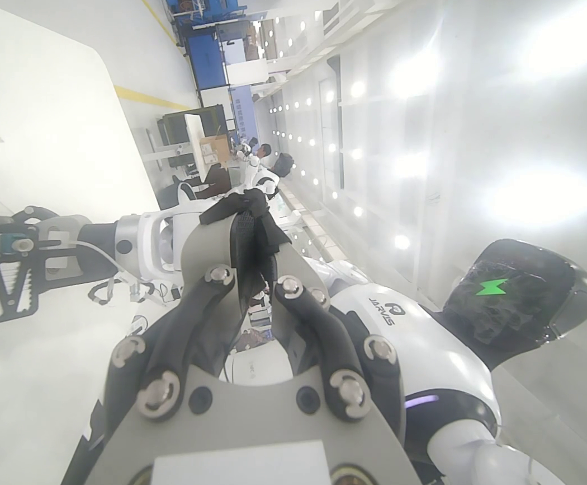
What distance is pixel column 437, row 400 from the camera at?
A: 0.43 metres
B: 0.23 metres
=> A: 0.43 metres
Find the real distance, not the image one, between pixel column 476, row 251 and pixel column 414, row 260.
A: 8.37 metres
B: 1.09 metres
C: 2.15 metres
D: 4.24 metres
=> B: 1.09 metres
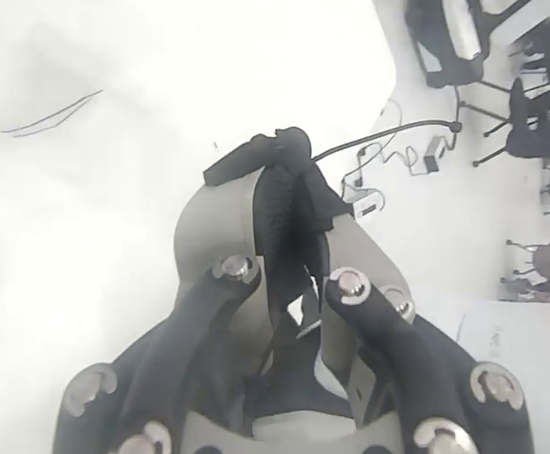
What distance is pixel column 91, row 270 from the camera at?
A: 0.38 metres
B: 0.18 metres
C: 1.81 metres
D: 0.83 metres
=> A: 0.38 metres
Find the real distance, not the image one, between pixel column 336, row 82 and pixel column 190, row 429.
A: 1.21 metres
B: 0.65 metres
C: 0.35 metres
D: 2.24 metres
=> B: 0.65 metres
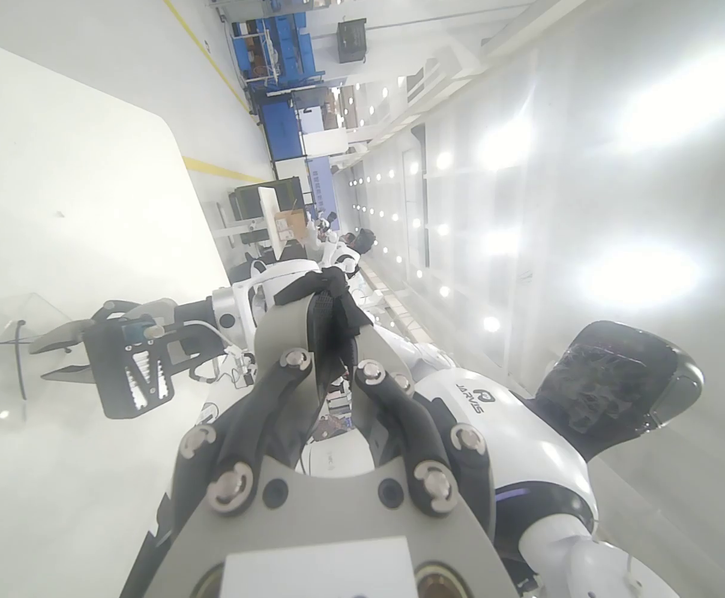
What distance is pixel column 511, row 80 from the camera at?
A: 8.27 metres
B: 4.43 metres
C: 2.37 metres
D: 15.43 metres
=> B: 4.43 metres
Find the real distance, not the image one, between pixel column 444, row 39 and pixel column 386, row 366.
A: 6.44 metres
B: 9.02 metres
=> A: 6.44 metres
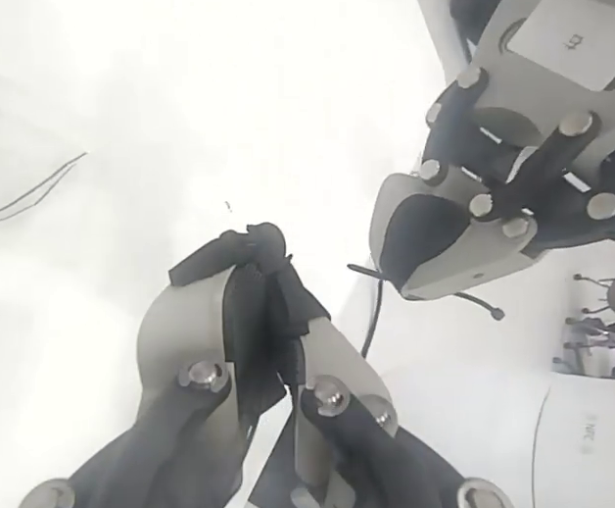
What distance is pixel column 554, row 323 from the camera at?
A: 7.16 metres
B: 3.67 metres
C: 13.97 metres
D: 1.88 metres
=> B: 3.67 metres
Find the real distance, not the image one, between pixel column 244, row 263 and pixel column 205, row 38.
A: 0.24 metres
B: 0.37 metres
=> B: 0.37 metres
